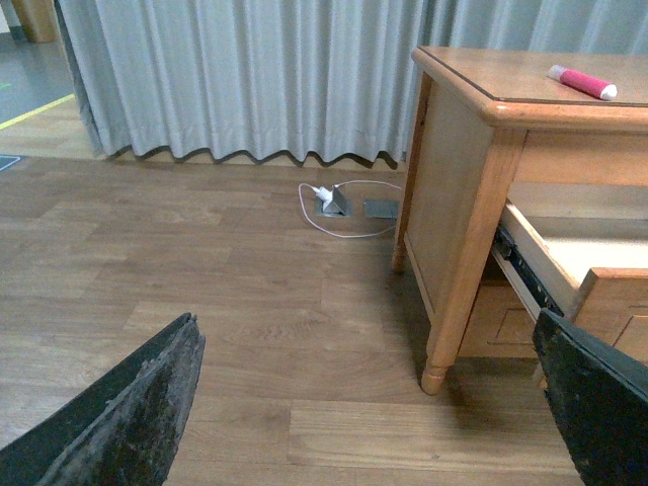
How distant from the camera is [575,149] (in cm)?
43.9

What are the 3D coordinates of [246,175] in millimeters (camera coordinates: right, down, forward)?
(-283, -268, 1486)

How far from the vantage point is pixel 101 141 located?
1.52 metres

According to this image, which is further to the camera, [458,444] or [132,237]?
[132,237]

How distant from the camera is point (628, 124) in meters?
0.41

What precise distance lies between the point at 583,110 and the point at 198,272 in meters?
0.85

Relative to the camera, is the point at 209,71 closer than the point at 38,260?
No

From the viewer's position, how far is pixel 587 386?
0.261 ft

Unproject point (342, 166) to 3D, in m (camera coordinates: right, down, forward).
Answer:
(0.075, -0.320, 1.579)

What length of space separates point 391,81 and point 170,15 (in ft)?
2.43

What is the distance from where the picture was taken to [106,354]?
779 mm

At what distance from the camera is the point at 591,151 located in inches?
17.33

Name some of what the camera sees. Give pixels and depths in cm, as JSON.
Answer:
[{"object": "cabinet leg", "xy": [446, 354], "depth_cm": 64.6}, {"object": "pink marker", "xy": [582, 82], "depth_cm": 44.4}]

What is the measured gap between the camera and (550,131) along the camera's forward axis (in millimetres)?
425

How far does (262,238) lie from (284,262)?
0.429 feet

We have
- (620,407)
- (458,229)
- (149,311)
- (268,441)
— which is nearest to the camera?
(620,407)

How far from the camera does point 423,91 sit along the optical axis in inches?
28.50

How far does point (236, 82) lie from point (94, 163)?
0.64m
